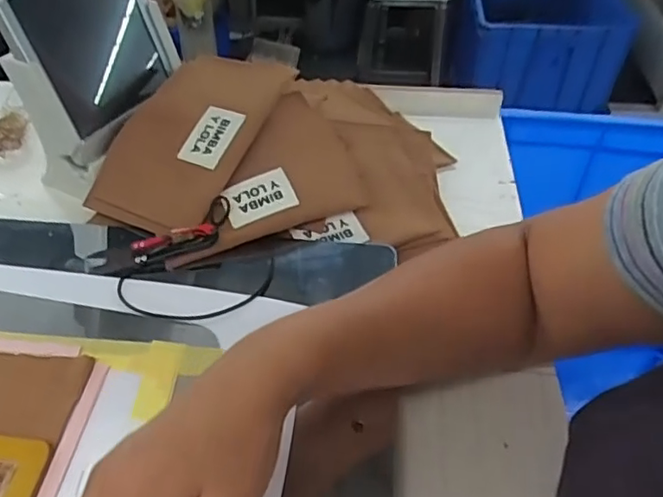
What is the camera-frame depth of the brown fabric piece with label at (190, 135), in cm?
52.5
